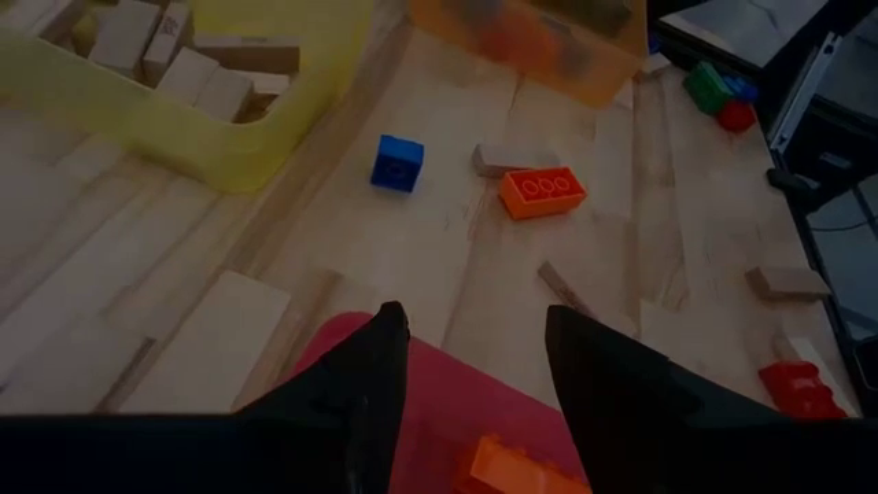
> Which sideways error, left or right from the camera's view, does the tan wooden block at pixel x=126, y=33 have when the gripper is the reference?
left
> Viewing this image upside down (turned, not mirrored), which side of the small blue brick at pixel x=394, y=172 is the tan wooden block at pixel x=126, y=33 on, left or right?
right
